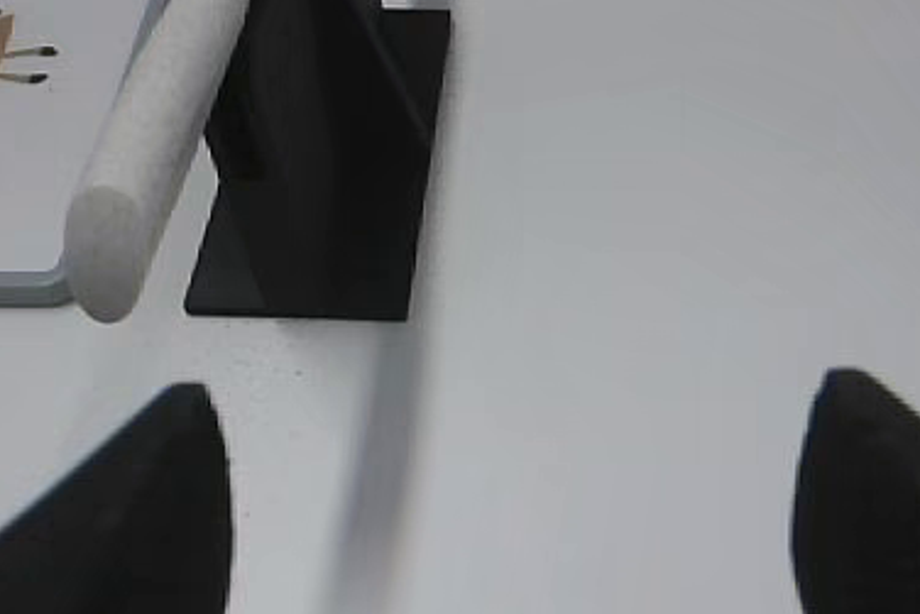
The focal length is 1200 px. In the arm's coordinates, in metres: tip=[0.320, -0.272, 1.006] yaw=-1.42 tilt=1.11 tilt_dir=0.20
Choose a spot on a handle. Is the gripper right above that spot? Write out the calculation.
Handle: at (170, 101)
Going straight down, the gripper lands: below the image
Offset right in the image ~ -0.086 m
Offset up in the image ~ 0.142 m
Image right, in the arm's axes = (cos(yaw), sin(yaw)) = (cos(-1.42), sin(-1.42)) = (0.150, -0.989)
Image up, in the arm's axes = (-sin(yaw), cos(yaw)) = (0.989, 0.150)
Move = offset right * image right + offset up * image up = -0.086 * (0.150, -0.989) + 0.142 * (0.989, 0.150) = (0.128, 0.106) m
Goal = tip + move = (0.320, -0.272) + (0.128, 0.106) = (0.448, -0.166) m
Distance to move = sqrt(0.128**2 + 0.106**2) = 0.166 m
Lined up (within 0.02 m)? 0.166 >= 0.02, so no
